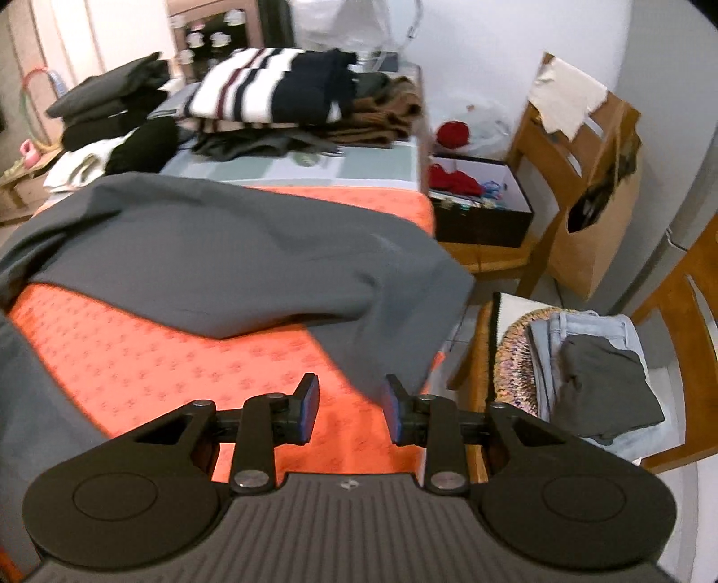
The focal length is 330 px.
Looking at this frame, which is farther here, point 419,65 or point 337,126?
point 419,65

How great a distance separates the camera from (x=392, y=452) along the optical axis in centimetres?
20.6

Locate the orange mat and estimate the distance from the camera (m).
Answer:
(179, 372), 0.247 m

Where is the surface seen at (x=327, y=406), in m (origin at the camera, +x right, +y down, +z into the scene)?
(-0.017, 0.076, 0.228)

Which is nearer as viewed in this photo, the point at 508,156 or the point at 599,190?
the point at 599,190

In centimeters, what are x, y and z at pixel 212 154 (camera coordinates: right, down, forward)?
(-22.1, -22.9, 45.5)

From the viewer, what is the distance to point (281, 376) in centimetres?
24.3

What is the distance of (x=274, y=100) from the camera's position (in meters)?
0.38

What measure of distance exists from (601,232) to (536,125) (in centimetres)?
42.7

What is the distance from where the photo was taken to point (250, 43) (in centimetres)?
61.8

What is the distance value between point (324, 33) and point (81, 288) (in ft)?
1.99

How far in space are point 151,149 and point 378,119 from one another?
365 mm

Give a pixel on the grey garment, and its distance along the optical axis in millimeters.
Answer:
(234,255), 313 millimeters

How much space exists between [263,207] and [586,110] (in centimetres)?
74.1

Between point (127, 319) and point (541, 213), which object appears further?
point (541, 213)

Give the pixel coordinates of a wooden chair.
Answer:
[697, 351]

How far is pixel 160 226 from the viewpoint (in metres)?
0.35

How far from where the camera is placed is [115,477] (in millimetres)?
47

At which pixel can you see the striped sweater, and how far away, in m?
(265, 90), 0.380 m

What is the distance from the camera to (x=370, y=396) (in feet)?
0.75

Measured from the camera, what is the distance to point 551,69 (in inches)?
23.74
